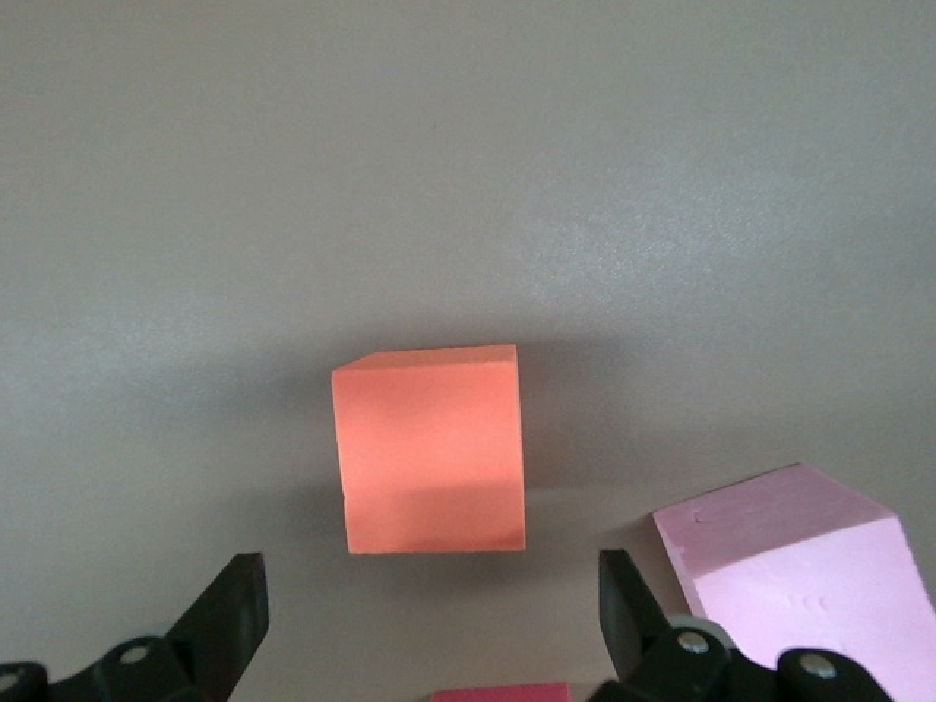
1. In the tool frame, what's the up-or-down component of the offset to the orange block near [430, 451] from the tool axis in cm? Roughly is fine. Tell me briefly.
3 centimeters up.
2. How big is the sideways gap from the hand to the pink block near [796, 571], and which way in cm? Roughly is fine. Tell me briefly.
Close to 11 centimeters right.
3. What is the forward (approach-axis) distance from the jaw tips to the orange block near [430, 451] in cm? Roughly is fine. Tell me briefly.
2 centimeters along the approach axis.
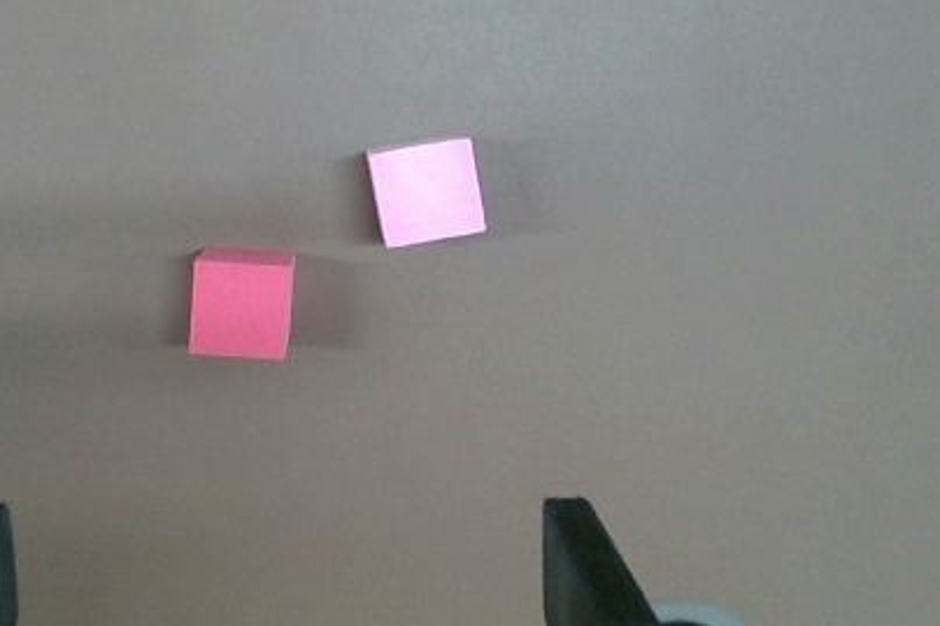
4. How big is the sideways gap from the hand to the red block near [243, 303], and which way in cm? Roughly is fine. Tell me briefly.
Close to 5 centimeters left.
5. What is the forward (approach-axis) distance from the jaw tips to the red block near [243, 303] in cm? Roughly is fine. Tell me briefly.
39 centimeters along the approach axis.
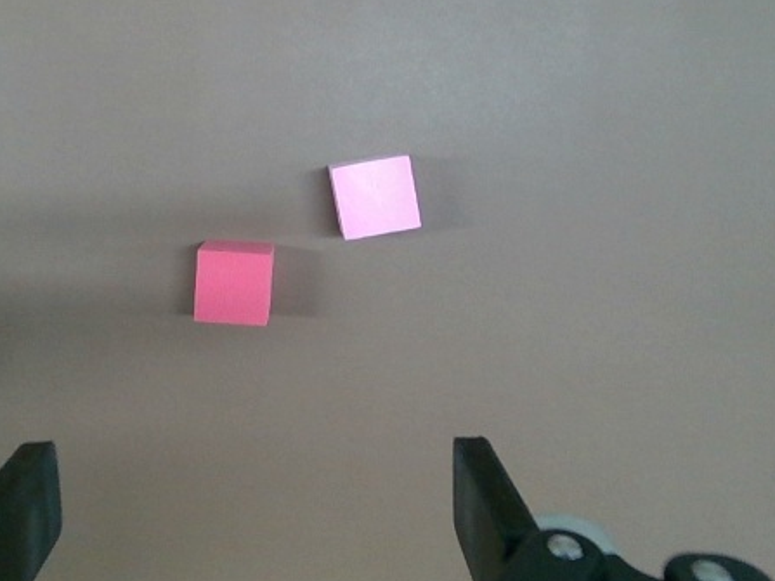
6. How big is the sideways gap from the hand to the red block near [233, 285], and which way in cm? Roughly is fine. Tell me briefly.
Close to 4 centimeters left.
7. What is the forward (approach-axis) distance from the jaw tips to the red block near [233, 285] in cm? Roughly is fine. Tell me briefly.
38 centimeters along the approach axis.
